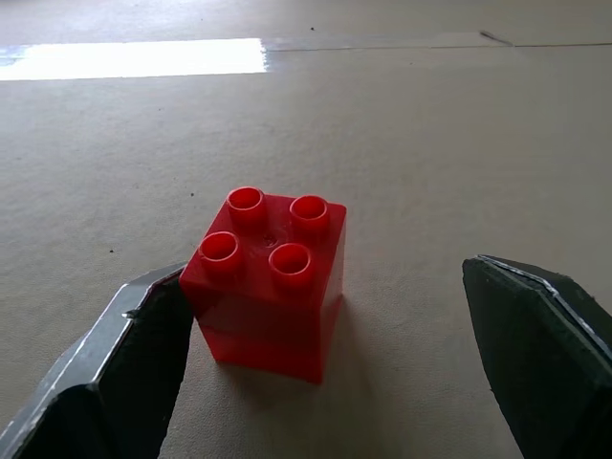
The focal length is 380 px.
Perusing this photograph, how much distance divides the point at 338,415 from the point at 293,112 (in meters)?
0.15

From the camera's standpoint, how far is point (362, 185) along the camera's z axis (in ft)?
0.52

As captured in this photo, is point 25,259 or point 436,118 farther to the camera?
point 436,118

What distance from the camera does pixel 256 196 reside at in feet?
0.30

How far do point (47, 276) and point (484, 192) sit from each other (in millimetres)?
169

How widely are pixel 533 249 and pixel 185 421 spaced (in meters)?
0.13

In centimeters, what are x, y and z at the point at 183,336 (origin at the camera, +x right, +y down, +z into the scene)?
(-2.7, 2.5, 8.7)

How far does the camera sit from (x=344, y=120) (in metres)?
0.19

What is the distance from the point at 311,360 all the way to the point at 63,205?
0.13 metres

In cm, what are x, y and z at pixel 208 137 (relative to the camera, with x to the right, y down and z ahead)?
(-4.5, -4.6, 18.7)

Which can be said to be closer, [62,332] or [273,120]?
[62,332]

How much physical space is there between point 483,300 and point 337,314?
0.134 feet

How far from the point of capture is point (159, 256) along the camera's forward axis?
13.5 centimetres

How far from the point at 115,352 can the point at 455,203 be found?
13.1 cm

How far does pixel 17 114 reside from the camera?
8.43 inches

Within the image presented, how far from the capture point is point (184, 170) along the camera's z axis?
0.555ft

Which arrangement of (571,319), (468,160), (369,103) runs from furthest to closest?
(369,103), (468,160), (571,319)

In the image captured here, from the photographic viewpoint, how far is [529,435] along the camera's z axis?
0.233 feet

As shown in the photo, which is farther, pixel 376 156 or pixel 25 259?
pixel 376 156

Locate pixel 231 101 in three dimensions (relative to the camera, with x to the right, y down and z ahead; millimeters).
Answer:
(-38, -71, 211)

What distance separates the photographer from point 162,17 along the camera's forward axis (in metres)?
0.32

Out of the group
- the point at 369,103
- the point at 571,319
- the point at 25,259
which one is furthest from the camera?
the point at 369,103

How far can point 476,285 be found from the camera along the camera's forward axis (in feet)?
0.29
